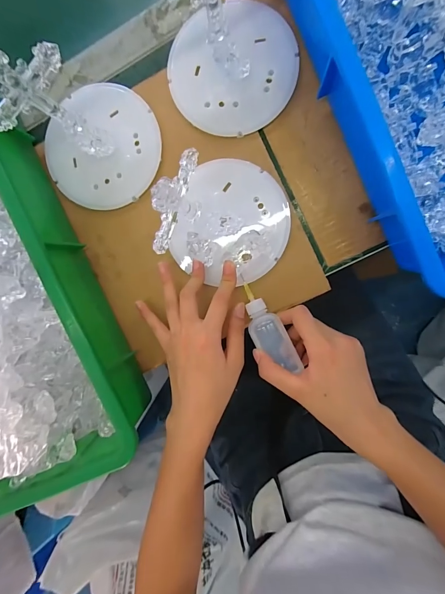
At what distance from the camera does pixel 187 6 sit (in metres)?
0.308

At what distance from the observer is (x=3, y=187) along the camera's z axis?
26.4 centimetres

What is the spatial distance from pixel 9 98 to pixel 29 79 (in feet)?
0.076

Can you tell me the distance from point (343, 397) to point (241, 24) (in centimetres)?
36.7

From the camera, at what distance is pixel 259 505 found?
0.415 meters

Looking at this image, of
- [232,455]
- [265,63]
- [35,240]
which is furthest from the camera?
[232,455]

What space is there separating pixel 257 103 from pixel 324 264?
17.9 cm

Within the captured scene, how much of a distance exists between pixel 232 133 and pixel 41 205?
8.21 inches

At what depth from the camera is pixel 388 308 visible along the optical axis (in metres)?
1.018

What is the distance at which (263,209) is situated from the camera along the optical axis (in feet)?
1.036

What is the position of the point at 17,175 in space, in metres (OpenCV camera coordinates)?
(-0.194, -0.115, 0.287)

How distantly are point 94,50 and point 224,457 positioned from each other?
0.567 m

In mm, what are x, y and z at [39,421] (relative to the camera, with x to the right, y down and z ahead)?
(-168, 114, 294)

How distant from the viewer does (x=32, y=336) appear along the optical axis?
28.8 cm

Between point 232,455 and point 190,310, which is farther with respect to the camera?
point 232,455

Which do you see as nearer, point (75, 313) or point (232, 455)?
point (75, 313)

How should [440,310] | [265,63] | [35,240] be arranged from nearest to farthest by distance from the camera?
[35,240] < [265,63] < [440,310]

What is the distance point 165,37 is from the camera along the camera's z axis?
31.5 cm

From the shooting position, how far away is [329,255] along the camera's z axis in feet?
1.048

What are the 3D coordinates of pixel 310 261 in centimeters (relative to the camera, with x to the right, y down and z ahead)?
(9.2, -3.8, 32.1)

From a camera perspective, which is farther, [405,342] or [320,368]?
[405,342]

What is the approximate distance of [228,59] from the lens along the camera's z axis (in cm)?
28.5

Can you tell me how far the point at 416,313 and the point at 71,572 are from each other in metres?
1.115
